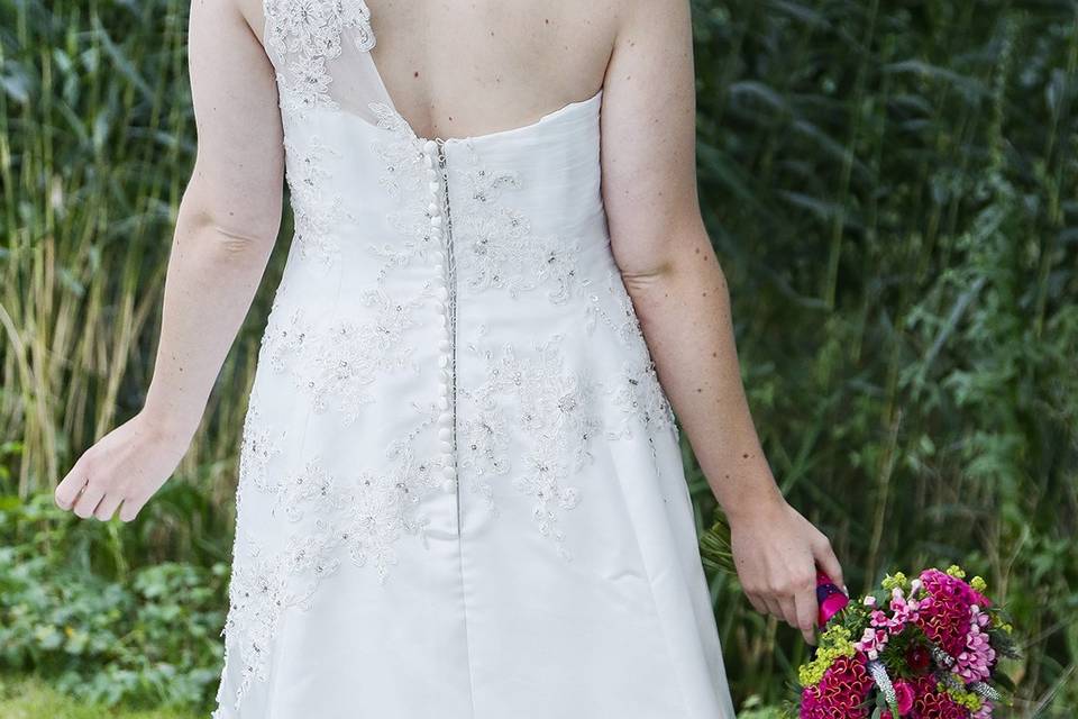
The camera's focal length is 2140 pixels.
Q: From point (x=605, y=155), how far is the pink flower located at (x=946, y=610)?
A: about 54 centimeters
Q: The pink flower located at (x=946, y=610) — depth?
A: about 202 centimeters
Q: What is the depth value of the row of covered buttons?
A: about 200 centimeters
